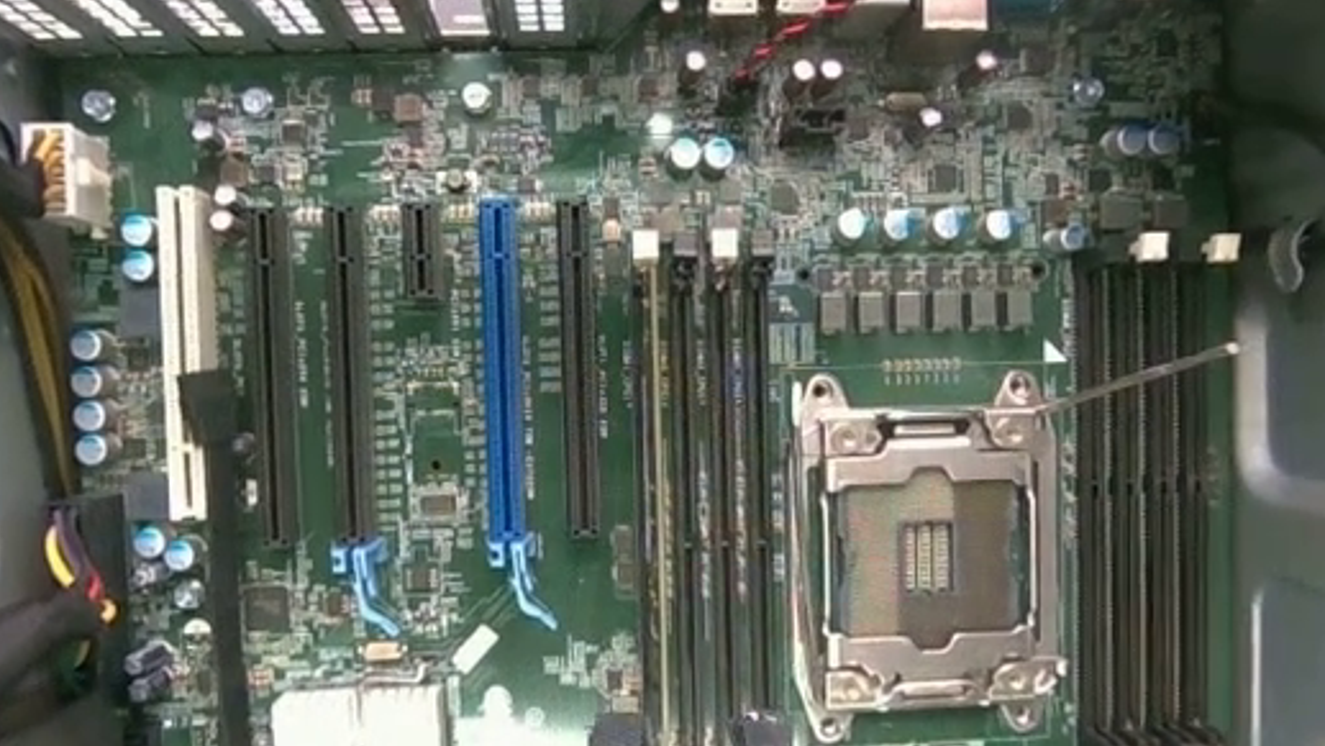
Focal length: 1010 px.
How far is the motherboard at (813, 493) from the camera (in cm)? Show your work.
Real size ≈ 30.6 cm
Edges: (134, 561), (1228, 452)
Apparent size = √((1228 − 134)² + (561 − 452)²) = 1099 px
Depth = focal length × real size ÷ apparent size = 1010 × 30.6 ÷ 1099 = 28.1 cm
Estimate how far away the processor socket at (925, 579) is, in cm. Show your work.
Real size ≈ 8.3 cm
Edges: (919, 410), (930, 709)
Apparent size = √((930 − 919)² + (709 − 410)²) = 299 px
Depth = focal length × real size ÷ apparent size = 1010 × 8.3 ÷ 299 = 28.0 cm
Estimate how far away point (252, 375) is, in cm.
26.8
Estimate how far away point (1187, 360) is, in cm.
27.5
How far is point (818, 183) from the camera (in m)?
0.28
